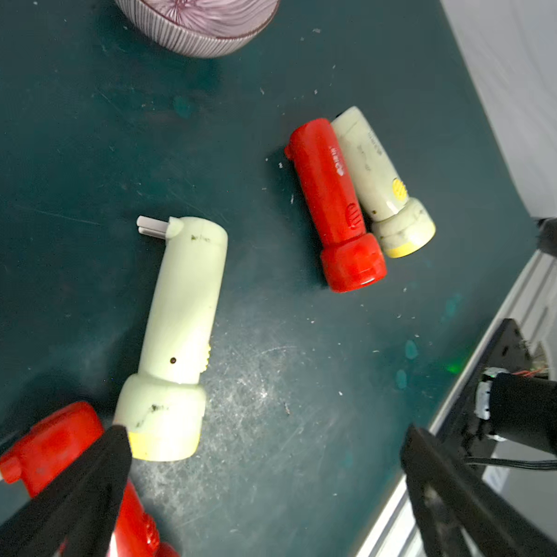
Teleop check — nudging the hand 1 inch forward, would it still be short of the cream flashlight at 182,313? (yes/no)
Yes

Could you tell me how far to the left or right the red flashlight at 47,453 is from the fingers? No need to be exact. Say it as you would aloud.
Left by four inches

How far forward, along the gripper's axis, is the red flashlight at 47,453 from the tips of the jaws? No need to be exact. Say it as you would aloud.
One inch

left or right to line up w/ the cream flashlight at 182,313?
Left

